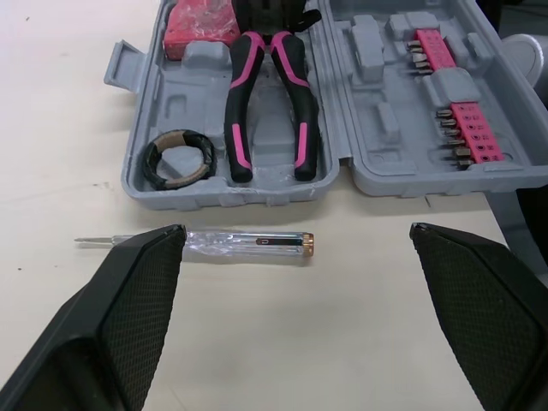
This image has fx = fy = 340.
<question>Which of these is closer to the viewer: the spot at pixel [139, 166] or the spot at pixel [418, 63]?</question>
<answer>the spot at pixel [139, 166]</answer>
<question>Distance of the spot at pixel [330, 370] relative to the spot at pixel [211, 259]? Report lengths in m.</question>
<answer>0.081 meters</answer>
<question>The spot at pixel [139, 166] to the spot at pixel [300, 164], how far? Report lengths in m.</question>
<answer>0.094 meters</answer>
